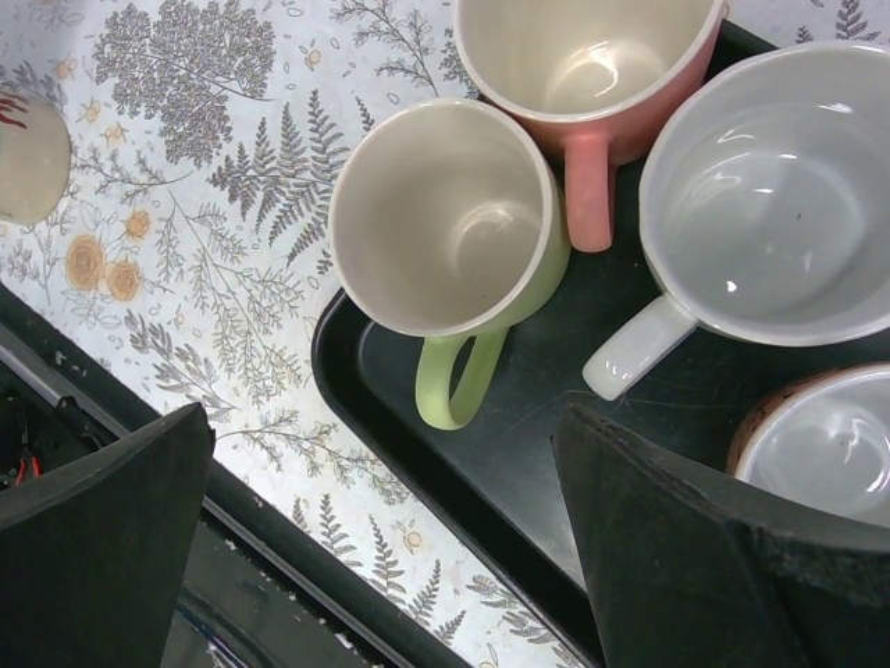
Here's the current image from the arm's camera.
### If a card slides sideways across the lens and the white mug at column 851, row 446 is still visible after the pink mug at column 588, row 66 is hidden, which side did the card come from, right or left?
left

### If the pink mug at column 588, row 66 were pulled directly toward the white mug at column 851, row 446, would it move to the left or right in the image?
right

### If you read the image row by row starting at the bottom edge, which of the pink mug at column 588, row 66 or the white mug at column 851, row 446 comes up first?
the white mug

